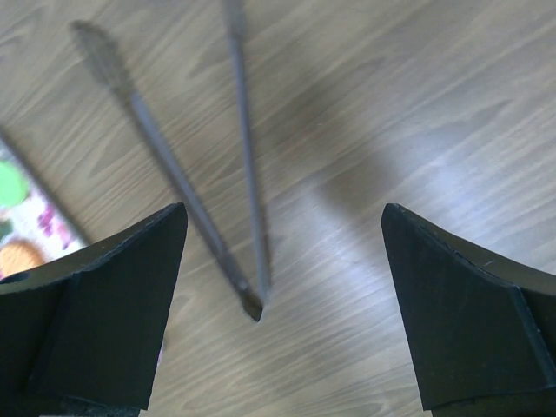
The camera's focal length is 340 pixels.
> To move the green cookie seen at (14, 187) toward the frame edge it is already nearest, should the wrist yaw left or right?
right
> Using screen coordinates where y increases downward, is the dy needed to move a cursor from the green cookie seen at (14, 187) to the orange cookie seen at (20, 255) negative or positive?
positive
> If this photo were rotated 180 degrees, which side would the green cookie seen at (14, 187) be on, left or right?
right
